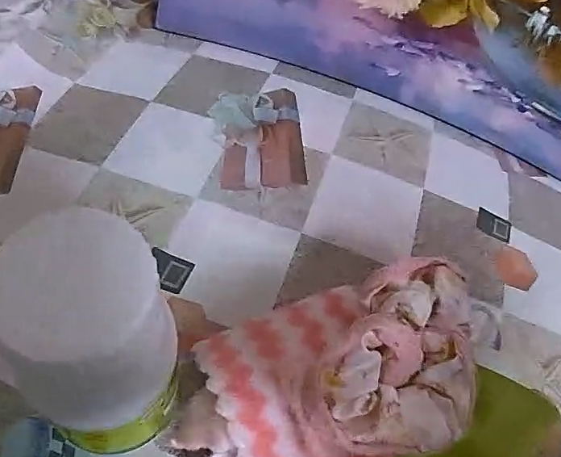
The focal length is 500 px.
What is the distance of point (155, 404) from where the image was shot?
0.157m

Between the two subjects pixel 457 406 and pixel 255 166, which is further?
pixel 255 166

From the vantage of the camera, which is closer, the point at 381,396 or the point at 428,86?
the point at 381,396

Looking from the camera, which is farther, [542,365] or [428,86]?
[428,86]

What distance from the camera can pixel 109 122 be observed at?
30.5 centimetres

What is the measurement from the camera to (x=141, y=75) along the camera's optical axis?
33.9cm

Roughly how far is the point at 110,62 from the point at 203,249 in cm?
18.6

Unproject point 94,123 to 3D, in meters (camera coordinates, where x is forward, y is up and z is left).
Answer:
(0.302, 0.072, 0.119)

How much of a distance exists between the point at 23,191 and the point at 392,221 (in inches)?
8.56

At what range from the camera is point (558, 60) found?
11.90 inches

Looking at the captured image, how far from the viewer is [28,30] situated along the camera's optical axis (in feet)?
1.039

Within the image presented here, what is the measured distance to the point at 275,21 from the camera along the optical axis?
0.351 m

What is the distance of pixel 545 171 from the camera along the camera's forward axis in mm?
354

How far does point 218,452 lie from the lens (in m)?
0.173

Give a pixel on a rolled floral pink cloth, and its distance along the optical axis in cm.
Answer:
(413, 362), 17.8 cm

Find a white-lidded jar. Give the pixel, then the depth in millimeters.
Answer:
(83,313), 118 millimeters

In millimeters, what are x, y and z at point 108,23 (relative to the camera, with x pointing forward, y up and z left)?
(368, 176, 138)

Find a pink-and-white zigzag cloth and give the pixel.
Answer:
(284, 426)

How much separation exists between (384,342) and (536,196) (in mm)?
229

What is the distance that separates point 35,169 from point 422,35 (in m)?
0.271
